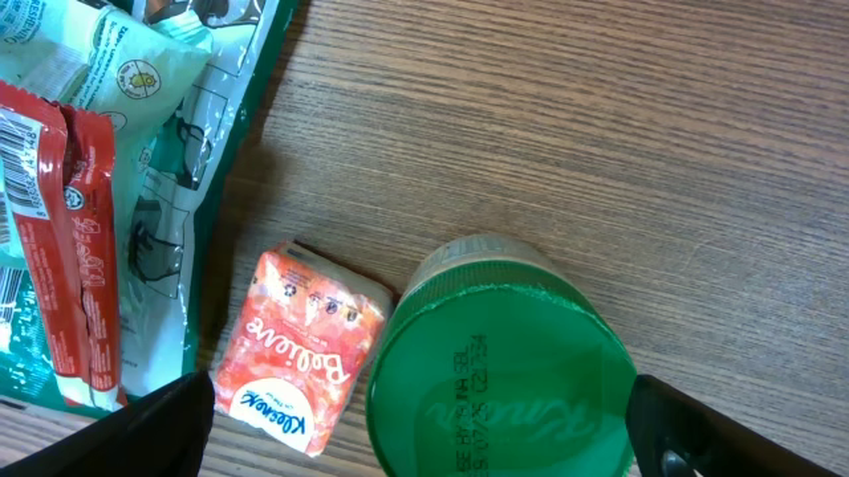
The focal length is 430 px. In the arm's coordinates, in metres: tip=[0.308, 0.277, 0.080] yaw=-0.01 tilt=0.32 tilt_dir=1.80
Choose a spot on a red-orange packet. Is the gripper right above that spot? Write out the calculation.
Red-orange packet: at (33, 133)
Where the gripper would land: (420, 391)
Offset right in the picture ≈ -0.110 m
Offset up in the picture ≈ 0.060 m
Picture right, in the arm's axes = (cos(yaw), sin(yaw)) = (cos(-0.01), sin(-0.01)) = (1.000, -0.010)
Picture up, in the arm's axes = (-sin(yaw), cos(yaw)) = (0.010, 1.000)
Move = offset right × picture right + offset up × picture up = -0.110 × (1.000, -0.010) + 0.060 × (0.010, 1.000) = (-0.109, 0.061) m
Goal = tip + move = (0.308, 0.277) + (-0.109, 0.061) = (0.199, 0.338) m
Distance to move = √((-0.109)² + 0.061²) = 0.125 m
Lined up (within 0.02 m)? 0.125 ≥ 0.02, so no
